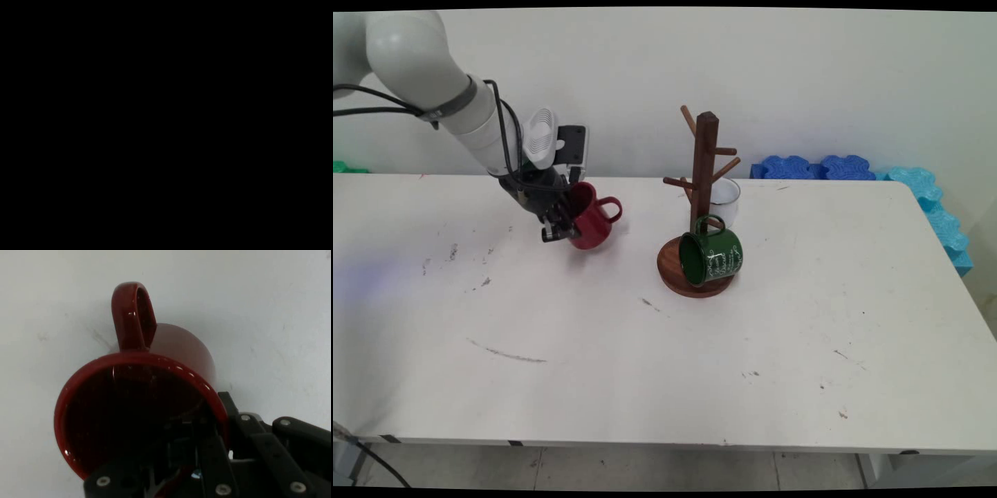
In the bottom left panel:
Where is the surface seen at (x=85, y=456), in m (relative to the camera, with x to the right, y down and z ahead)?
(-0.046, 0.048, 0.179)

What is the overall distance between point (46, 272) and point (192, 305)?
13.3 centimetres

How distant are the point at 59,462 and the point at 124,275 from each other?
7.34 inches

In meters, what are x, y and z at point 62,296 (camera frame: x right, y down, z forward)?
(-0.092, -0.070, 0.281)

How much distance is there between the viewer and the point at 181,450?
0.143 m

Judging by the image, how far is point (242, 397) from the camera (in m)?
0.267

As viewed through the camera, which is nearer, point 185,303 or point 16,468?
point 185,303

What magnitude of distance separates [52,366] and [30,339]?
0.032m

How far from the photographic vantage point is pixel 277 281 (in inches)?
10.01

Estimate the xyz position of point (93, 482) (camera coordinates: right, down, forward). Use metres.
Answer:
(-0.025, 0.038, 0.108)

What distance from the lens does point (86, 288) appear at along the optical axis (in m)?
0.277

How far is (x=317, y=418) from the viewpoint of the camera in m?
0.261

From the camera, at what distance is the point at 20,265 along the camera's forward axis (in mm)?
282

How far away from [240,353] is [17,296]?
0.675 feet

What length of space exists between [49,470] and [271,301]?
25.8 cm

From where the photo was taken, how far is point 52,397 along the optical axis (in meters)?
0.295

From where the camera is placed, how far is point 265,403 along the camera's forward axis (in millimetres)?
265

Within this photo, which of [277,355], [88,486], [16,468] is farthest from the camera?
[16,468]

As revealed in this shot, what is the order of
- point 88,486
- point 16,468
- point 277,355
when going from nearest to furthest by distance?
point 88,486 < point 277,355 < point 16,468

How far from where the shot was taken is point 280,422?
14.5 centimetres

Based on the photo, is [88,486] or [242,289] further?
[242,289]

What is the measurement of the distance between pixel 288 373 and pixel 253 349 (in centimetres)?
3.5
